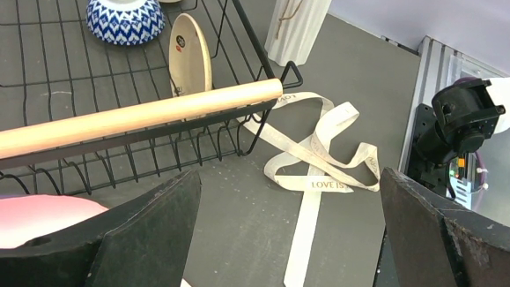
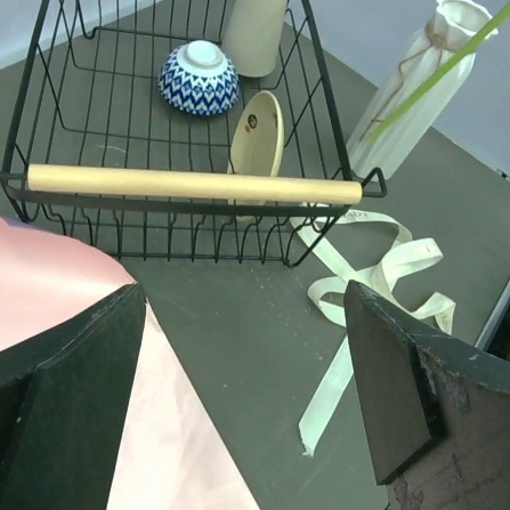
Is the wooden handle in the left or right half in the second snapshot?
left

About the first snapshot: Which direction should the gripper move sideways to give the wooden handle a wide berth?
right

